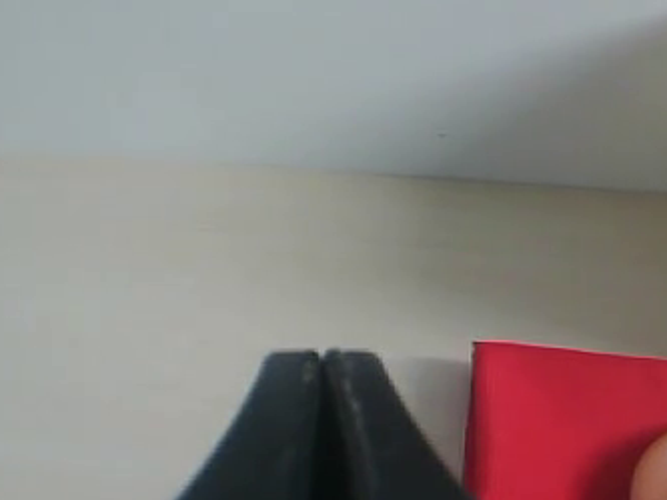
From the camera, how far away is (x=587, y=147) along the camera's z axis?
685 millimetres

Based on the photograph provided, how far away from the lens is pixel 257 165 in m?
0.723

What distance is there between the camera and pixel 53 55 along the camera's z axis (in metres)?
0.703

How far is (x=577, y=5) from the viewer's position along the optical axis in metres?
0.637

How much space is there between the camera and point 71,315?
54.5 cm

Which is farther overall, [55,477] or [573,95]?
[573,95]

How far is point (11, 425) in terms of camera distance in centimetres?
46.6

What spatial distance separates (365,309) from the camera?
55.7cm

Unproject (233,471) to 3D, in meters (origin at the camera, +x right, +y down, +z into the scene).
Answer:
(-0.009, 0.019, 0.089)

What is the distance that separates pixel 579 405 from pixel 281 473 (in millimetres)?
398

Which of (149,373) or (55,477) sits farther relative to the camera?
(149,373)

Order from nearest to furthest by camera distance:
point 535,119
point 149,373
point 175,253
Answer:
point 149,373
point 175,253
point 535,119

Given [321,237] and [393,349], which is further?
[321,237]

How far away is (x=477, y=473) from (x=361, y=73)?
0.335 m

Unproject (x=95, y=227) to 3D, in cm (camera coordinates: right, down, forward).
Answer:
(-15.5, -1.5, 63.9)

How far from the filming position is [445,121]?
2.255 feet

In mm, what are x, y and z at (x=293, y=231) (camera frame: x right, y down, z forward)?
(-26, -12, 637)

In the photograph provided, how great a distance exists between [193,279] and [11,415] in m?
0.143

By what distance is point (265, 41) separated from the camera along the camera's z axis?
0.678 meters

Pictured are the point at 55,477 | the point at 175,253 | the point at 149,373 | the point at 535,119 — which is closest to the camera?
the point at 55,477

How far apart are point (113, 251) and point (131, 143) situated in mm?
146

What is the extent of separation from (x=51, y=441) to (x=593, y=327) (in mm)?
286

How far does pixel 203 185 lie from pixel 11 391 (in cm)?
24.5
